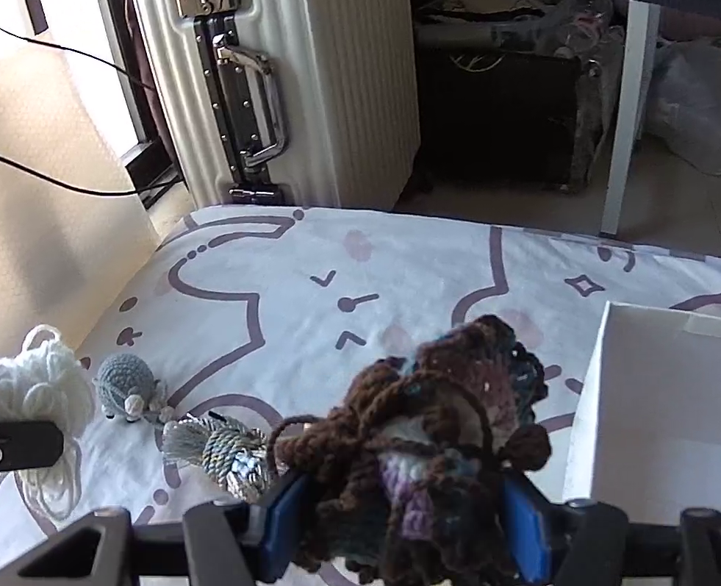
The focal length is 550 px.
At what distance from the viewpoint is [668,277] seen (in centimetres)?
45.2

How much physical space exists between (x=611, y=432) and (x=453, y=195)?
613 mm

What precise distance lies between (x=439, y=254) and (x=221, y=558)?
45.2 cm

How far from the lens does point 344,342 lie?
444mm

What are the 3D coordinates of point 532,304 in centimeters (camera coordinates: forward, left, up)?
(45.2, -14.6, -0.9)

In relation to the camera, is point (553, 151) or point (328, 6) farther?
point (553, 151)

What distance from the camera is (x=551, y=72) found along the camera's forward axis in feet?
2.460

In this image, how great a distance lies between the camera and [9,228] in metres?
0.461

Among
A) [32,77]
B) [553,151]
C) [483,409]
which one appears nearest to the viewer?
[483,409]

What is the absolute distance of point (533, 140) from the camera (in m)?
0.826

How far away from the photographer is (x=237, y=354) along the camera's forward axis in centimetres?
45.4

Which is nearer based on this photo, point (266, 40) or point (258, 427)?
point (258, 427)

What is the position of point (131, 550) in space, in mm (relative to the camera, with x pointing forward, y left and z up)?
(77, 38, -41)

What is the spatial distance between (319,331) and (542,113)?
0.555m

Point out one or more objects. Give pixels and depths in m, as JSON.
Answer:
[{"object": "silver-grey tassel", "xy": [222, 448], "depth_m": 0.342}, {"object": "printed bed cover", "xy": [435, 268], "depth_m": 0.497}]

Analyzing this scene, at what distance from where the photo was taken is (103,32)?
2.045 feet

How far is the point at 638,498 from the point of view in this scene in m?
0.301
